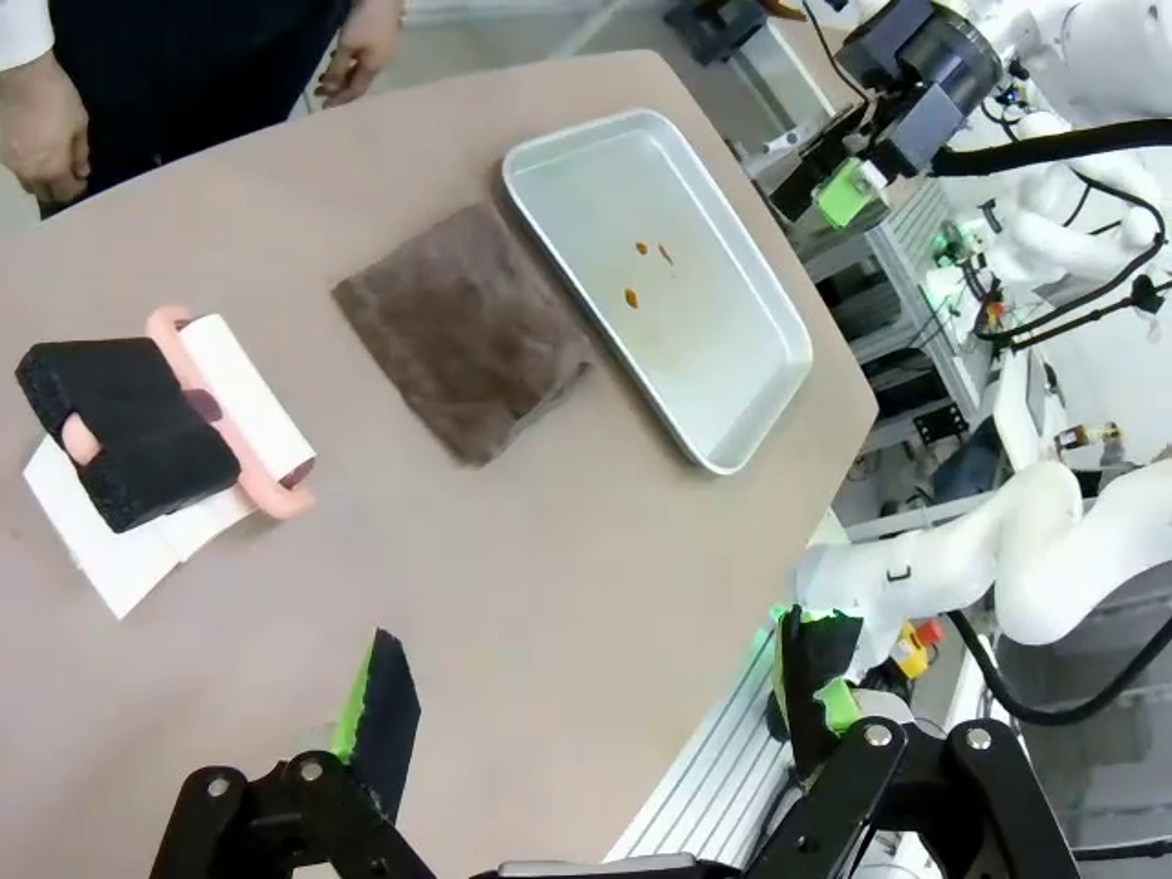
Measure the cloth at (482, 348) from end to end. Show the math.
Actual size ≈ 16.3 cm
Endpoints: (407, 244), (533, 418)
Size in the image = √((533 - 407)² + (418 - 244)²) = 215 px
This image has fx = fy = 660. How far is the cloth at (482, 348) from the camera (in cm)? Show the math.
Distance = focal length × actual size / size in the image = 660 × 16.3 / 215 = 50.0 cm
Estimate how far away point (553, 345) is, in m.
0.518
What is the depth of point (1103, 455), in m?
2.132
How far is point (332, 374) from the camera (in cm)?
41.7
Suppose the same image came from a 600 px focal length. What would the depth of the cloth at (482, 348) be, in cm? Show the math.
Distance = focal length × actual size / size in the image = 600 × 16.3 / 215 = 45.5 cm
